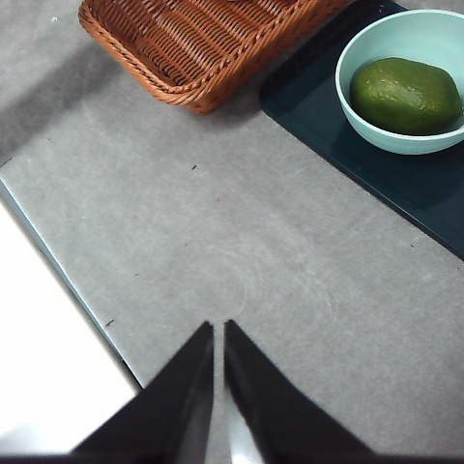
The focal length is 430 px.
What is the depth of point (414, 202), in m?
0.339
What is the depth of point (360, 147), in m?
0.369
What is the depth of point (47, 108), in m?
0.477
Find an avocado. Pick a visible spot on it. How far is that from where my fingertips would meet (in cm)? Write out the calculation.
Where the fingertips would meet: at (219, 335), depth ≈ 12.3 cm
Avocado: at (404, 95), depth ≈ 32.2 cm
Ahead = object depth − fingertip depth = 32.2 − 12.3 = 19.9 cm
Right of the fingertips ≈ 13.7 cm
Down from the fingertips ≈ -12.9 cm
Total distance = √(ahead² + right² + down²) = √(19.9² + 13.7² + (-12.9)²) = 27.4 cm
